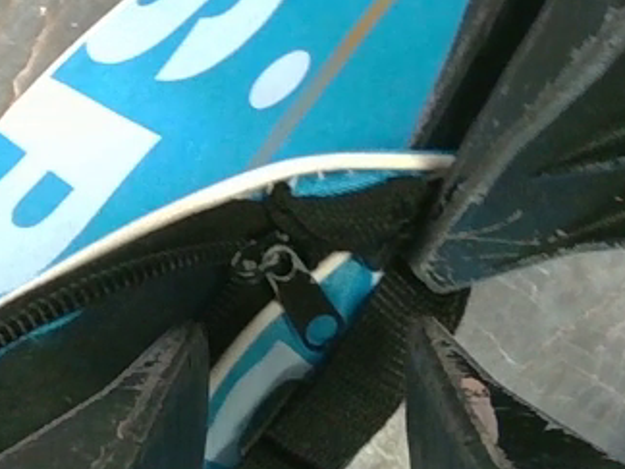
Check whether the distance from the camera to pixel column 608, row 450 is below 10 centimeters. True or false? false
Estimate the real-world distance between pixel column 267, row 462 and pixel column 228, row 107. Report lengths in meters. about 0.11 meters
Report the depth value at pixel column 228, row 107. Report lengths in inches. about 9 inches
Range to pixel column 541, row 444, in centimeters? about 9 centimeters
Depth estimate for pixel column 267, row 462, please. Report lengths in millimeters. about 160 millimeters
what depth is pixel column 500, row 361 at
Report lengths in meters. about 0.33 meters
